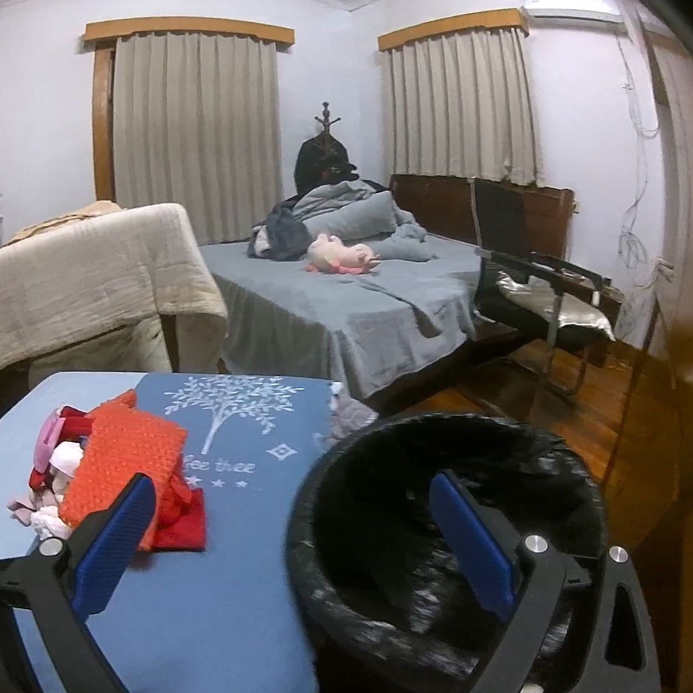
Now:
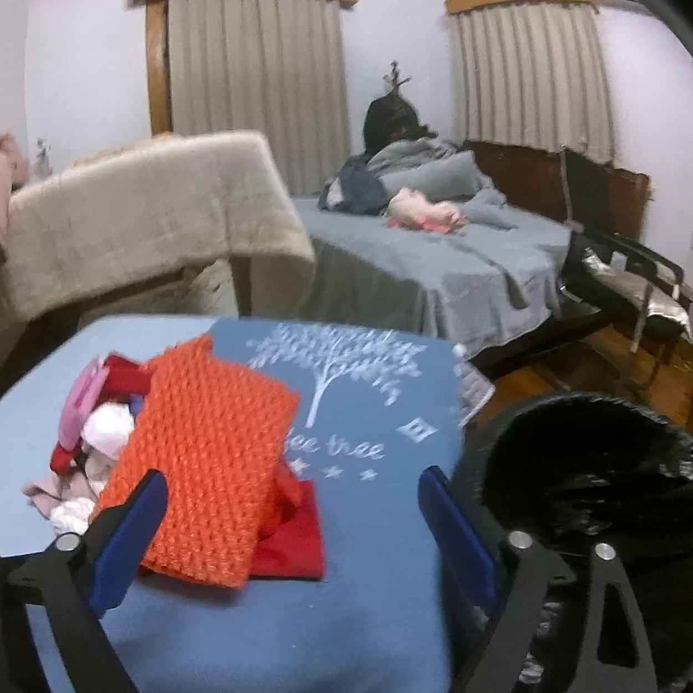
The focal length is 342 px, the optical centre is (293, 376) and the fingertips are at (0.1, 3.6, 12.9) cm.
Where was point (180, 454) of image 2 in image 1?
[111, 471]
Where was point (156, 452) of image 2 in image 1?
[96, 471]
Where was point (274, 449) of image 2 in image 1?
[168, 465]
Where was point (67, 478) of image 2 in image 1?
[40, 493]
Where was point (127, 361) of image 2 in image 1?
[76, 411]
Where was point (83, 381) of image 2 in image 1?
[48, 425]
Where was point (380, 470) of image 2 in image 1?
[250, 481]
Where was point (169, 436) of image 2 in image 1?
[104, 460]
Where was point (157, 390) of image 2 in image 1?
[96, 431]
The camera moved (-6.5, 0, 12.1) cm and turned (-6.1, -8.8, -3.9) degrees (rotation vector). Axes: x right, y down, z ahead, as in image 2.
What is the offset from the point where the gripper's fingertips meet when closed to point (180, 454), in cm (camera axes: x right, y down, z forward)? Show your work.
Same point in image 1: (111, 471)
Lens distortion: too large to triangulate
Depth by eye ≈ 19.2 cm
Right of the camera ≈ -6.7 cm
Down from the camera ≈ 4.6 cm
Offset = (right, down, depth) − fingertips = (-6.7, 4.6, 19.2) − (0.1, 3.6, 12.9) = (-6.8, 1.0, 6.3) cm
Between the fingers? no
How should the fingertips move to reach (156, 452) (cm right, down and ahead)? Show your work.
Same point in image 1: (96, 471)
Lens distortion: too large to triangulate
Depth by eye ≈ 18.7 cm
Right of the camera ≈ -8.1 cm
Down from the camera ≈ 4.5 cm
Offset = (right, down, depth) − fingertips = (-8.1, 4.5, 18.7) − (0.1, 3.6, 12.9) = (-8.2, 0.9, 5.8) cm
Between the fingers? no
